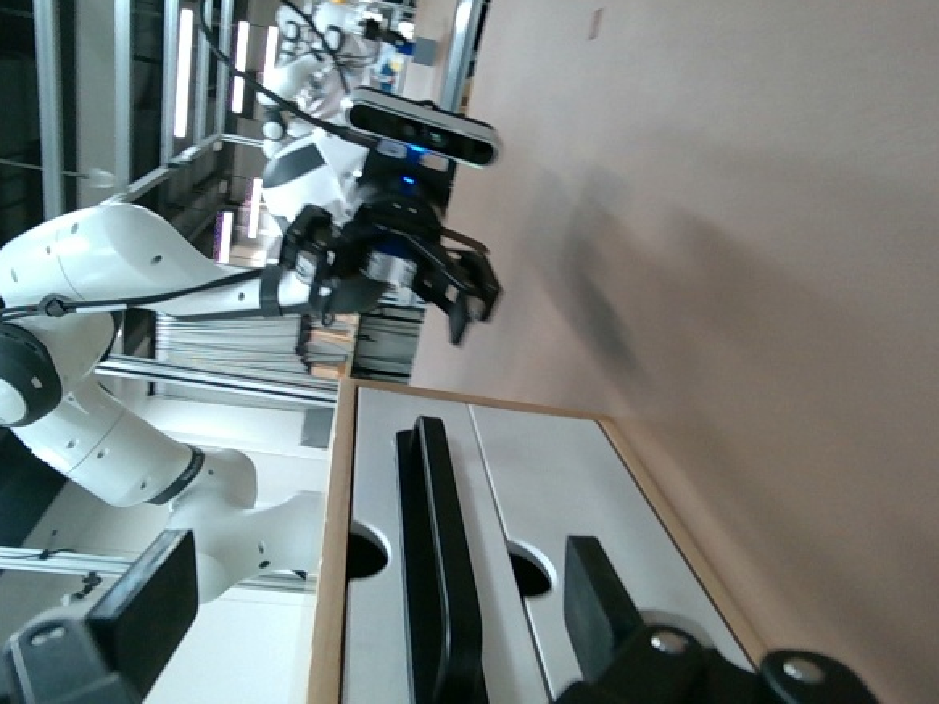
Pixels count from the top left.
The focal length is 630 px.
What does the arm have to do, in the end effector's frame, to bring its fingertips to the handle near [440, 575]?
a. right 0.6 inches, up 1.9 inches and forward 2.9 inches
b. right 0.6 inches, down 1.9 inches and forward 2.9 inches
b.
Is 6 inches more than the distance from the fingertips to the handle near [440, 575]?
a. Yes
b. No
a.
